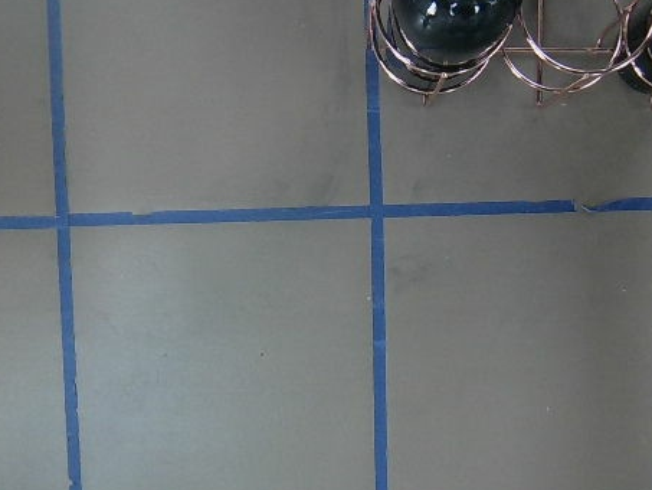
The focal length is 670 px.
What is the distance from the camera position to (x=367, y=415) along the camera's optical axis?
523mm

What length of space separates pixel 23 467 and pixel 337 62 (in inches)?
15.96

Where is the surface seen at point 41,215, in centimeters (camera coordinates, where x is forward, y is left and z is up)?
(53.1, 22.2, 2.3)

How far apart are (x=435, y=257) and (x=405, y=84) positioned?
5.25 inches

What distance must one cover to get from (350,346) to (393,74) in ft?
0.685

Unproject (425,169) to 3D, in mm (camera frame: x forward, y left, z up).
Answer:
(516, -77, 59)

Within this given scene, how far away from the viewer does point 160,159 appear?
526 mm

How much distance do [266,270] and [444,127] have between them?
176mm

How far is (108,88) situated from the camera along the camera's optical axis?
1.727 feet

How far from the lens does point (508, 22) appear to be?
0.351 m

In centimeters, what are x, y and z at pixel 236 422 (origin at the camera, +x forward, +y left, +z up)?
(52.8, 7.1, -14.2)

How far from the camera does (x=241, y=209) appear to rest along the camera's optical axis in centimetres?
52.4

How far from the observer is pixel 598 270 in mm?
511

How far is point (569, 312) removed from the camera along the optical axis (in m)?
0.513

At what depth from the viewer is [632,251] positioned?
1.671ft

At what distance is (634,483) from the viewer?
0.513 meters

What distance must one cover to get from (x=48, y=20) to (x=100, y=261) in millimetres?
188

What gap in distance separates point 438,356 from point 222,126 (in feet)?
0.807
